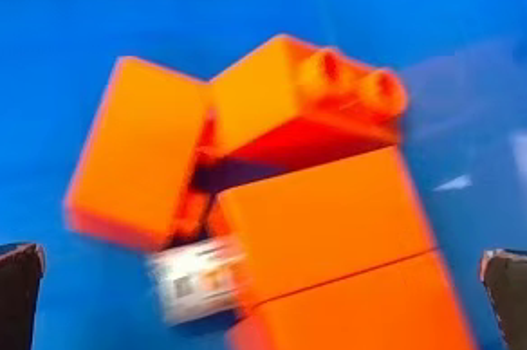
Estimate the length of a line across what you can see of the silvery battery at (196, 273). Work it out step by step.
True size ≈ 1.3 cm
Endpoints: (188, 245), (208, 314)
Size in pixels = √((208 - 188)² + (314 - 245)²) = 72 px
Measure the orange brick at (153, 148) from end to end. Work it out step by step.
True size ≈ 3.4 cm
Endpoints: (119, 244), (180, 74)
Size in pixels = √((180 - 119)² + (244 - 74)²) = 181 px
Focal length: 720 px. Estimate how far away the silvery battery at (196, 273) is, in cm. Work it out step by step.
Depth = focal length × true size / size in pixels = 720 × 1.3 / 72 = 13.0 cm
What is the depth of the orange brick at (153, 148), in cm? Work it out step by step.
Depth = focal length × true size / size in pixels = 720 × 3.4 / 181 = 13.5 cm
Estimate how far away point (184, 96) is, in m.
0.132
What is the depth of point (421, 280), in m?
0.117
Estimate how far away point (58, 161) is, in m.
0.144
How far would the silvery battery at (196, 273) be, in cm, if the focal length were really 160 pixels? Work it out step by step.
Depth = focal length × true size / size in pixels = 160 × 1.3 / 72 = 2.9 cm
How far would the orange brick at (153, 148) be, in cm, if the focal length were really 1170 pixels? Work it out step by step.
Depth = focal length × true size / size in pixels = 1170 × 3.4 / 181 = 22.0 cm
